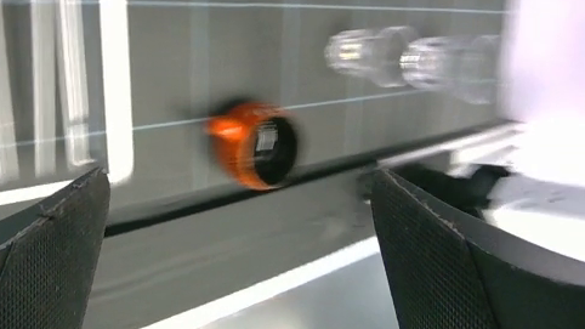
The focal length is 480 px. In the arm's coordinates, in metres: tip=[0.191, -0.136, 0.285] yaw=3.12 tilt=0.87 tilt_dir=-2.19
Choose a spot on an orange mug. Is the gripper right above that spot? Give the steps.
Orange mug: at (255, 136)
Spot straight below the gripper: (45, 85)
Offset right in the picture ≈ 0.184 m
Offset up in the picture ≈ -0.059 m
Picture right, in the arm's axes = (cos(yaw), sin(yaw)) = (cos(3.12), sin(3.12)) = (-1.000, 0.022)
Picture up, in the arm's axes = (-sin(yaw), cos(yaw)) = (-0.022, -1.000)
Move = offset right × picture right + offset up × picture up = 0.184 × (-1.000, 0.022) + (-0.059) × (-0.022, -1.000) = (-0.183, 0.063) m
New position = tip + move = (0.191, -0.136) + (-0.183, 0.063) = (0.008, -0.073) m
Length of the move = √((-0.183)² + 0.063²) = 0.194 m
Lined up (within 0.02 m)? 0.194 ≥ 0.02, so no
